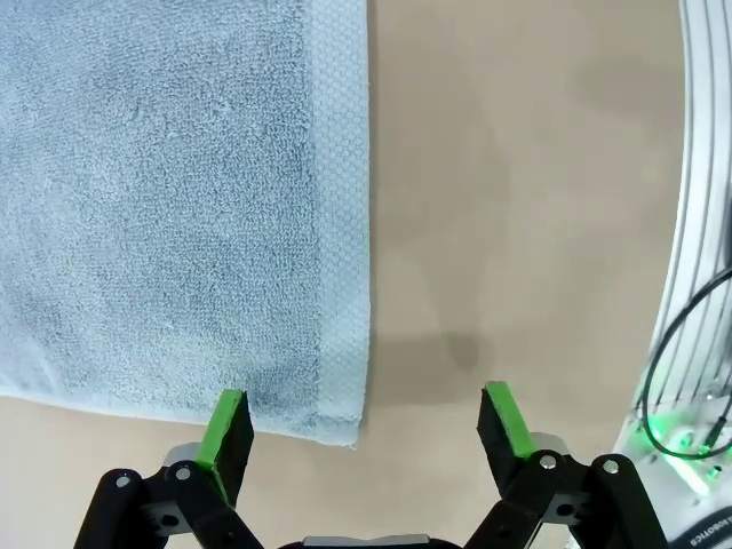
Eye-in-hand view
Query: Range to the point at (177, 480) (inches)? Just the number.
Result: 3
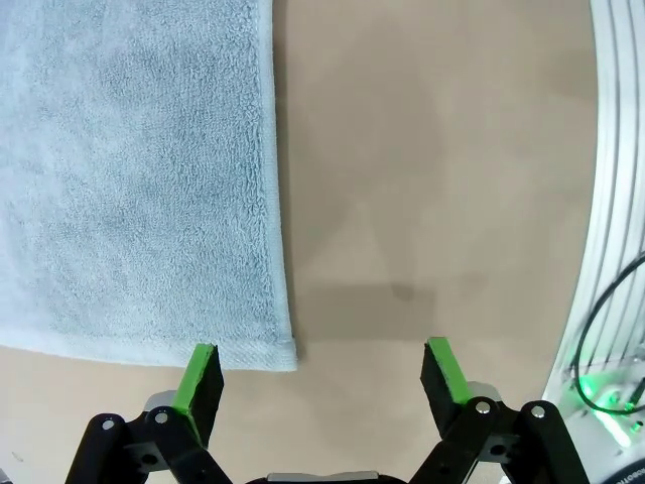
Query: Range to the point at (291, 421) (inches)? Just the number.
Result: 8
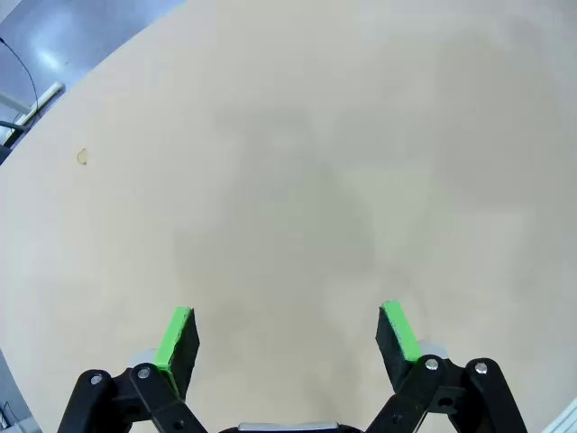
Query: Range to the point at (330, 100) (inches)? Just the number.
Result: 10
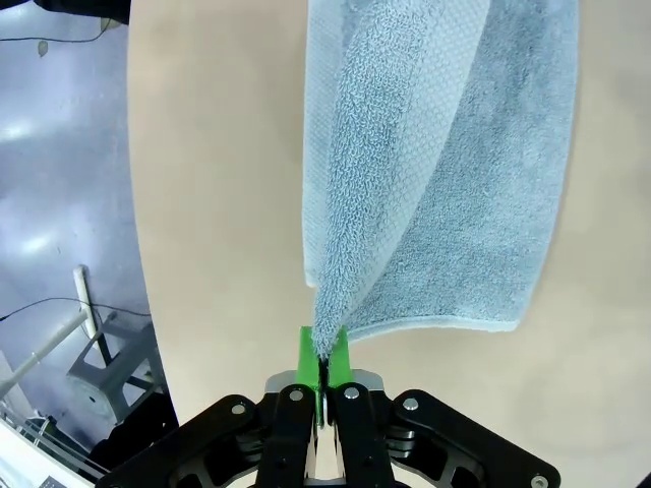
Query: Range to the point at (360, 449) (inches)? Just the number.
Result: 3
